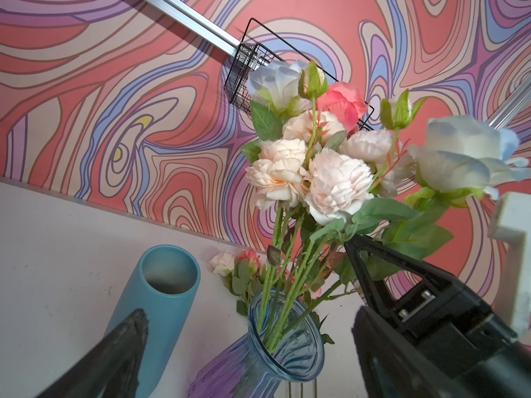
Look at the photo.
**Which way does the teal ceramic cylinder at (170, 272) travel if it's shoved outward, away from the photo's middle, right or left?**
left

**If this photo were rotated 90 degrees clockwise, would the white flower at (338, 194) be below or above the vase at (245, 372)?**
below

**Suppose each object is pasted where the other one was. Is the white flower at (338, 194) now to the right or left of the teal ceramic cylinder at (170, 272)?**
left

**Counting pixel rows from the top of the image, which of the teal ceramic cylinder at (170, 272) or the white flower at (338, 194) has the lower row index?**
the white flower

